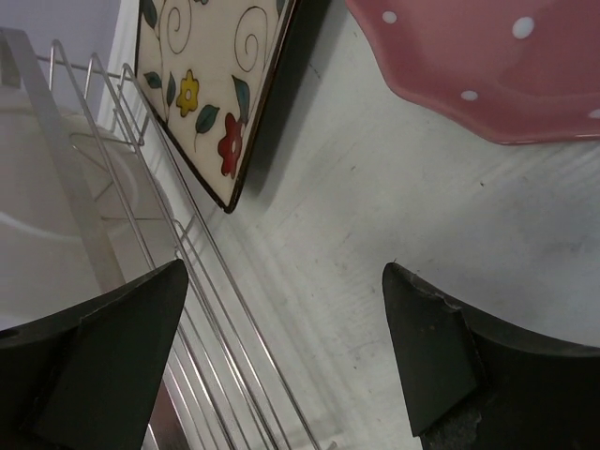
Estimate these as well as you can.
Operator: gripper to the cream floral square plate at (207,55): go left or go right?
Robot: The cream floral square plate at (207,55)? left.
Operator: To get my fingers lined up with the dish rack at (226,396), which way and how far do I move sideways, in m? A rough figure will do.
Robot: Best guess: 0.07 m to the left.
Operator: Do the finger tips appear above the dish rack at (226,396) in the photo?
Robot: Yes.
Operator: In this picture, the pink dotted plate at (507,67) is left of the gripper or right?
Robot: The answer is right.
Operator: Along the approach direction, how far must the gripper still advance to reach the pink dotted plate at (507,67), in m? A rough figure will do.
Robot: About 0.05 m along the axis.
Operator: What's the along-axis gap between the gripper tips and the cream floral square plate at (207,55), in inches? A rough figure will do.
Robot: Roughly 7 in ahead of the tips.
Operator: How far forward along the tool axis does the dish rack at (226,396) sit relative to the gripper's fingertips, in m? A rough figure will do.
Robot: Roughly 0.02 m.
